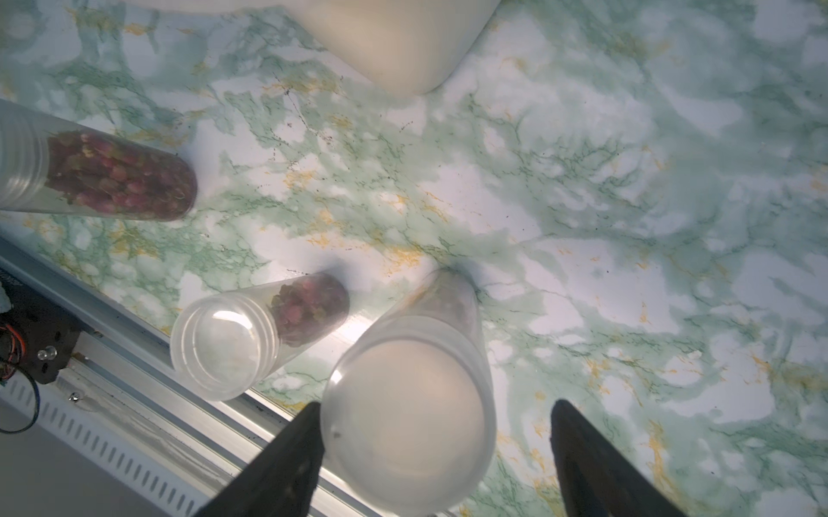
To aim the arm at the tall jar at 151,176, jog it 235 millimetres to the left and 34 millimetres up.
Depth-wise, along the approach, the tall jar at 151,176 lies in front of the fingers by 176 millimetres.
